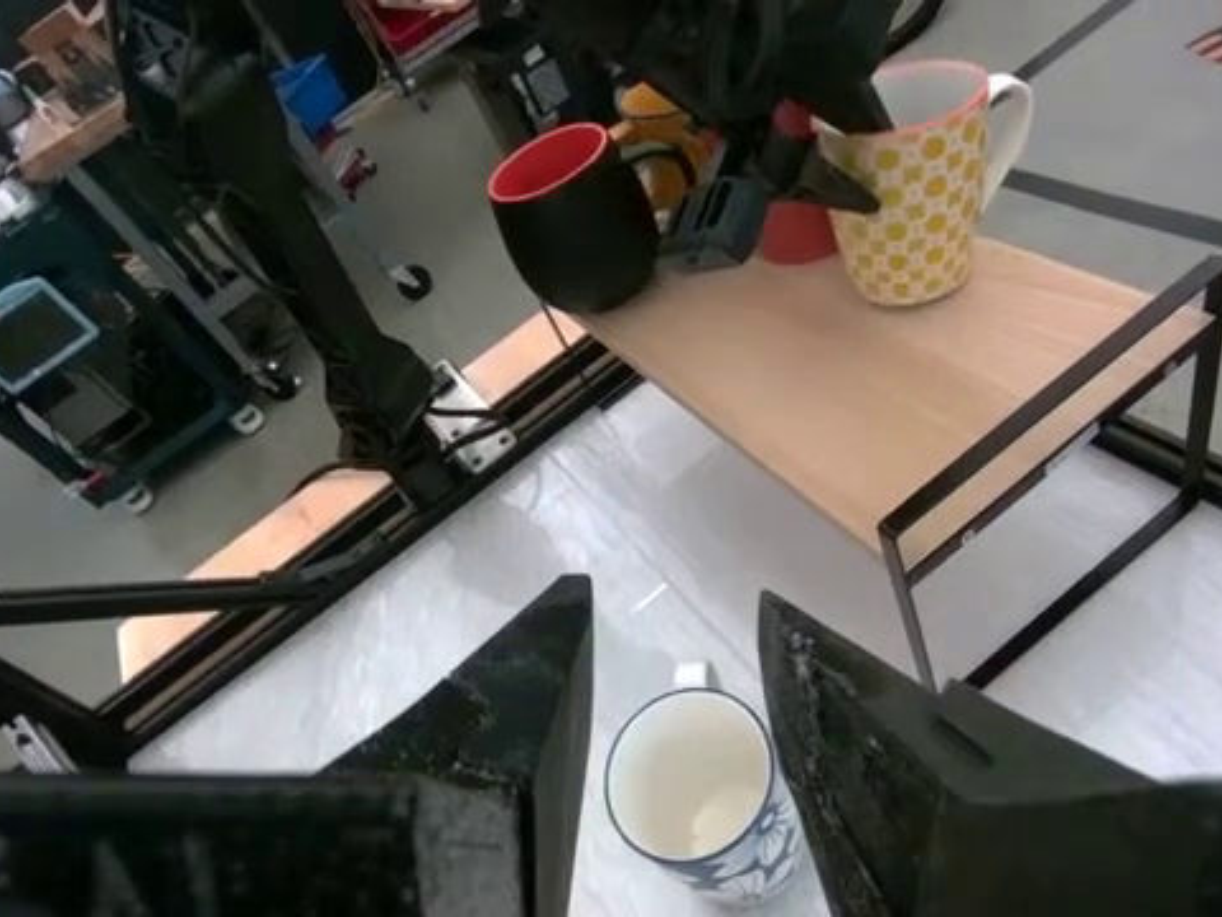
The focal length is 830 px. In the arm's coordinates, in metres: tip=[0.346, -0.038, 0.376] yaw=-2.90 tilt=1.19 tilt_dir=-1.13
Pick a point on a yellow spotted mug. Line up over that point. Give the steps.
Yellow spotted mug: at (933, 164)
Where the gripper would land: below the picture
Error right in the picture ≈ 0.104 m
Error up in the picture ≈ 0.320 m
Picture right, in the arm's axes = (cos(yaw), sin(yaw)) = (cos(-2.90), sin(-2.90)) = (-0.971, -0.239)
Picture up, in the arm's axes = (-sin(yaw), cos(yaw)) = (0.239, -0.971)
Move = error right × picture right + error up × picture up = 0.104 × (-0.971, -0.239) + 0.320 × (0.239, -0.971) = (-0.025, -0.336) m
Goal = tip + move = (0.346, -0.038) + (-0.025, -0.336) = (0.321, -0.374) m
Distance to move = √((-0.025)² + (-0.336)²) = 0.337 m
Lined up to begin with (within 0.02 m)? 0.337 ≥ 0.02, so no
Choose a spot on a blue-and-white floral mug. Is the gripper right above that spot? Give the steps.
Blue-and-white floral mug: at (696, 793)
Where the gripper would land: below the picture
Error right in the picture ≈ -0.087 m
Error up in the picture ≈ 0.098 m
Picture right, in the arm's axes = (cos(yaw), sin(yaw)) = (cos(-2.90), sin(-2.90)) = (-0.971, -0.239)
Picture up, in the arm's axes = (-sin(yaw), cos(yaw)) = (0.239, -0.971)
Move = error right × picture right + error up × picture up = -0.087 × (-0.971, -0.239) + 0.098 × (0.239, -0.971) = (0.108, -0.074) m
Goal = tip + move = (0.346, -0.038) + (0.108, -0.074) = (0.454, -0.112) m
Distance to move = √(0.108² + (-0.074)²) = 0.131 m
Lined up (within 0.02 m)? 0.131 ≥ 0.02, so no
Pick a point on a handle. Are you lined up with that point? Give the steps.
Handle: at (1014, 126)
Where the gripper would land: below the picture
Error right in the picture ≈ 0.153 m
Error up in the picture ≈ 0.360 m
Picture right, in the arm's axes = (cos(yaw), sin(yaw)) = (cos(-2.90), sin(-2.90)) = (-0.971, -0.239)
Picture up, in the arm's axes = (-sin(yaw), cos(yaw)) = (0.239, -0.971)
Move = error right × picture right + error up × picture up = 0.153 × (-0.971, -0.239) + 0.360 × (0.239, -0.971) = (-0.063, -0.386) m
Goal = tip + move = (0.346, -0.038) + (-0.063, -0.386) = (0.283, -0.424) m
Distance to move = √((-0.063)² + (-0.386)²) = 0.391 m
Lined up (within 0.02 m)? 0.391 ≥ 0.02, so no
